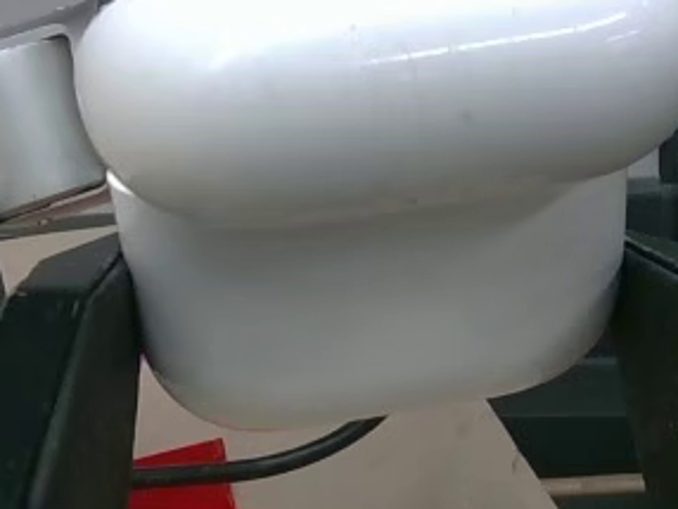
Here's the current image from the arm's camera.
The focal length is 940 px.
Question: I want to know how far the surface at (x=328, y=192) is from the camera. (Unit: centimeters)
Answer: 7.5 cm.

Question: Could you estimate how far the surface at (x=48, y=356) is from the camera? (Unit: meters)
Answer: 0.074 m.

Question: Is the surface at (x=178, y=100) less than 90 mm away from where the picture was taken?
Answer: Yes.

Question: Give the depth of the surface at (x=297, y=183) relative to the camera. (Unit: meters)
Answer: 0.074 m.

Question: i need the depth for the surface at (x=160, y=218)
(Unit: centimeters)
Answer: 8.6 cm.

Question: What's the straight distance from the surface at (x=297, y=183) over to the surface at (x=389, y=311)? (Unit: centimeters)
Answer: 2.2 cm.

